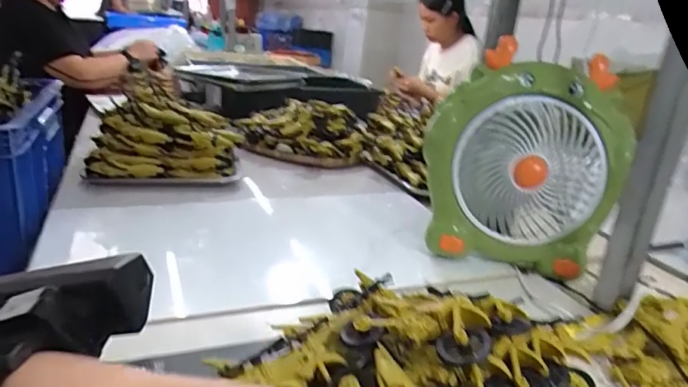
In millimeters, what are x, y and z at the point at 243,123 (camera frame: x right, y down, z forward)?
(-212, -147, 1056)

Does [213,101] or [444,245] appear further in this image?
[213,101]

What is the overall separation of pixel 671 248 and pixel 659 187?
33.0 centimetres

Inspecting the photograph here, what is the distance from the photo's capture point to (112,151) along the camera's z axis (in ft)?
2.519

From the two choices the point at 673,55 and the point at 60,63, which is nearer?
the point at 673,55

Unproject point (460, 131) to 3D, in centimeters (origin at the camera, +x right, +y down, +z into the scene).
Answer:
(14.5, -7.7, 62.4)

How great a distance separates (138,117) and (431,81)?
1.507 metres

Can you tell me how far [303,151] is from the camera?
99.7 centimetres

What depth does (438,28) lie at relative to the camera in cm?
202.3

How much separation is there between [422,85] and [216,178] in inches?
57.08

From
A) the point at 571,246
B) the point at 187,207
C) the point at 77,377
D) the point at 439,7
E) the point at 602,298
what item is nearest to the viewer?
the point at 77,377

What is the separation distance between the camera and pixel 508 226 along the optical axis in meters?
0.639

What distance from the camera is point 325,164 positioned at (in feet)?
3.319

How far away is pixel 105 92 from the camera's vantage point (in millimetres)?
1430

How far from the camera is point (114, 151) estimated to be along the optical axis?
0.771m

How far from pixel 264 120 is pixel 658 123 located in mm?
758

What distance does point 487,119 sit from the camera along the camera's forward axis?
619mm

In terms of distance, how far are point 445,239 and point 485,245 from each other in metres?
0.066

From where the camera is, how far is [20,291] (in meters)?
0.209

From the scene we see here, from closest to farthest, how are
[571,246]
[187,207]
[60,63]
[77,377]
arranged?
[77,377]
[571,246]
[187,207]
[60,63]

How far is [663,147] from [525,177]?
0.514ft

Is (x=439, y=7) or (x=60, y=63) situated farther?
(x=439, y=7)

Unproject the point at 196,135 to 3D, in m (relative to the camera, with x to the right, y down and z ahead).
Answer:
(-0.236, -0.093, 0.800)
